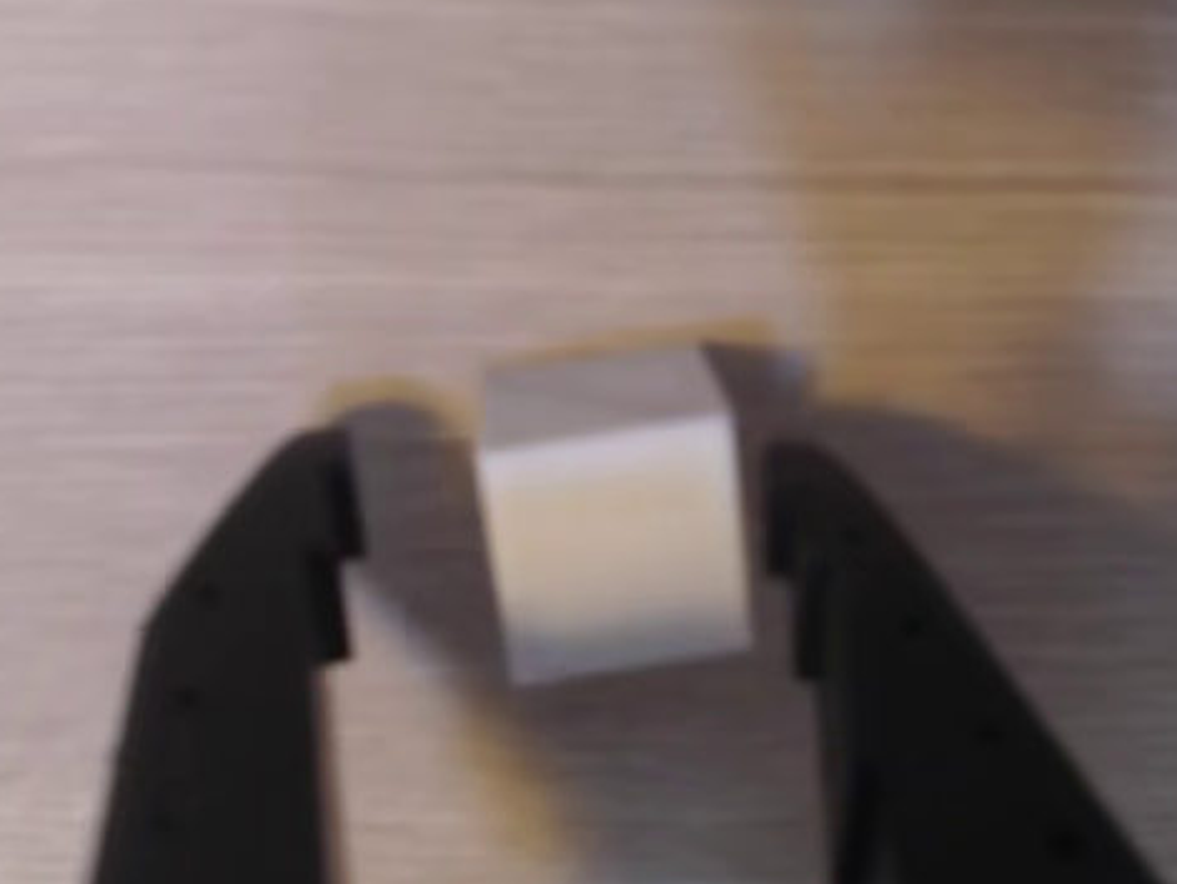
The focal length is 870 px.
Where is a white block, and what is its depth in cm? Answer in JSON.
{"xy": [609, 464], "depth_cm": 9.7}
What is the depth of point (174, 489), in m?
0.116
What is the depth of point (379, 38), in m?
0.106
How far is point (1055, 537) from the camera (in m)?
0.129
